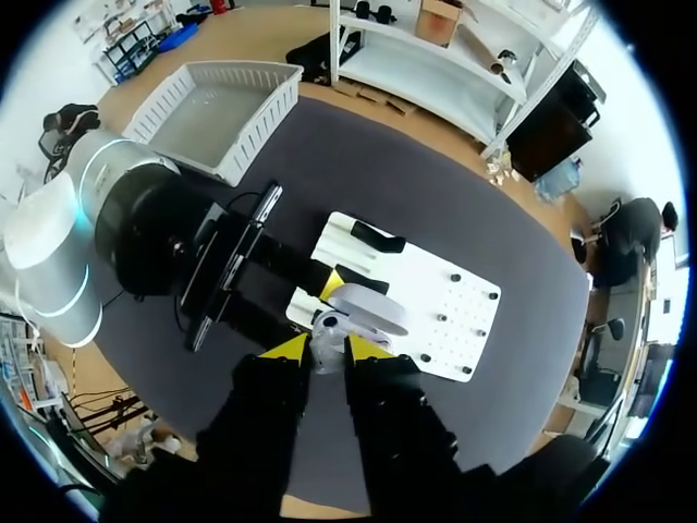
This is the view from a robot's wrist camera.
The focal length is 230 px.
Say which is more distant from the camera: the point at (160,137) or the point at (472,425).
The point at (160,137)
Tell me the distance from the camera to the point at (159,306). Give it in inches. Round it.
11 in
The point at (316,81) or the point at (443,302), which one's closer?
The point at (443,302)
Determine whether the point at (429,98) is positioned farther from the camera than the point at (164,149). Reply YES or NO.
YES
